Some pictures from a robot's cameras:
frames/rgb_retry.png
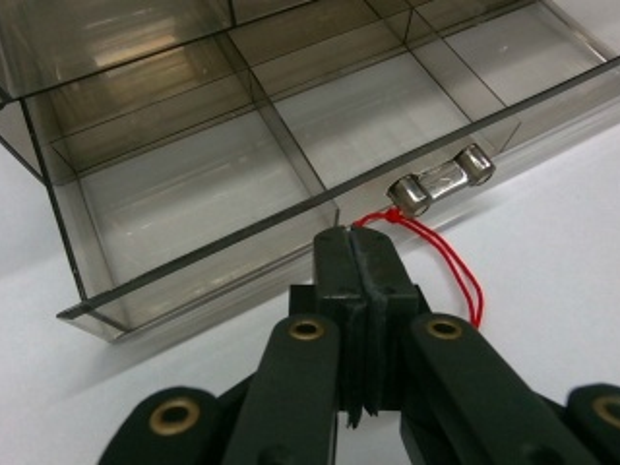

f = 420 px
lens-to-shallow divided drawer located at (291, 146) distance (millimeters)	147
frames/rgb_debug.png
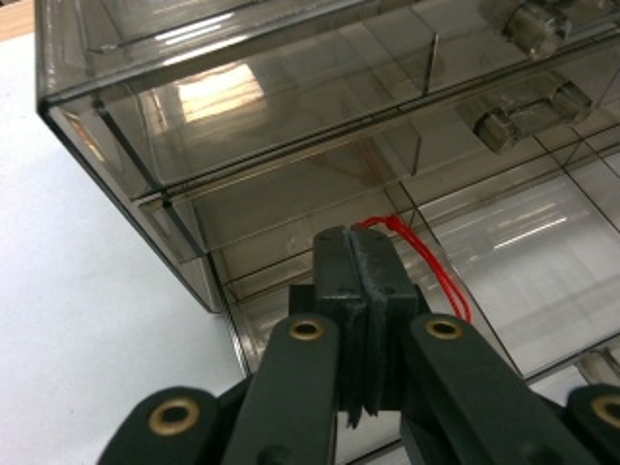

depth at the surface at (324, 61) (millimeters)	90
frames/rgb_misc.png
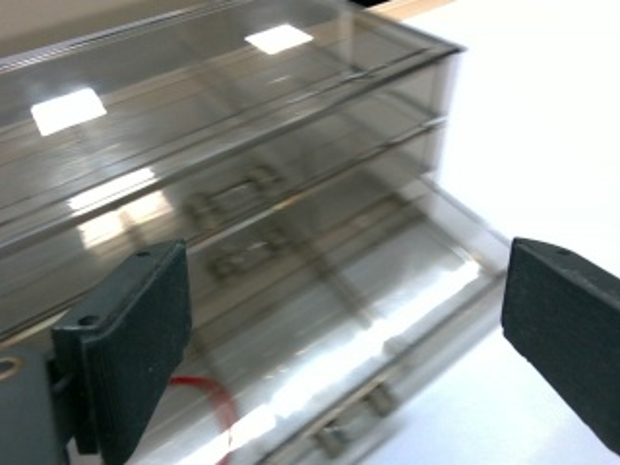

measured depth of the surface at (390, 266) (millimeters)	232
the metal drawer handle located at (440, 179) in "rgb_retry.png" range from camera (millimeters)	134
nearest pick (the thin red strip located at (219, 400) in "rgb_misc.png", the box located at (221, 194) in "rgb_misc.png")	box
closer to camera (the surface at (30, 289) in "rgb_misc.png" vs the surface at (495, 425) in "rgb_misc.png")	surface at (30, 289) in "rgb_misc.png"
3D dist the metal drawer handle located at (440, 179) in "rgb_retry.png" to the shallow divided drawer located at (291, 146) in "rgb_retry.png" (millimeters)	52
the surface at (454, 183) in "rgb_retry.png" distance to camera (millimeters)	134
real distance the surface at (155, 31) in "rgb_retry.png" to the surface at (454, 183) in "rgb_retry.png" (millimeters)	104
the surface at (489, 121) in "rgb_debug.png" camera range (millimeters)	123
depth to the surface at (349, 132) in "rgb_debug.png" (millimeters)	110
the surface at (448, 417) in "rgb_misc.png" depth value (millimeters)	178
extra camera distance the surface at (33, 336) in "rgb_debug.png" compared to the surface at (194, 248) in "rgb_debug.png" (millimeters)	39
